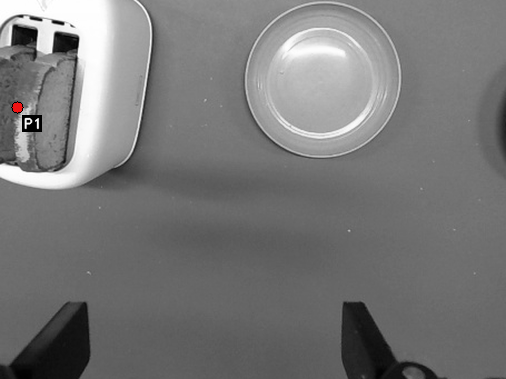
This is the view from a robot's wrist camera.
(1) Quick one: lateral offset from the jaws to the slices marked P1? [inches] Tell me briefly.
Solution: Roughly 6.9 inches to the left.
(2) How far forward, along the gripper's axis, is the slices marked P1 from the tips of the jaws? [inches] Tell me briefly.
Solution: 7.7 inches or so.
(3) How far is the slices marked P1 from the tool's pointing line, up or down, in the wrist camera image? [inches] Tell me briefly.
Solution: 3.1 inches up relative to the gripper axis.
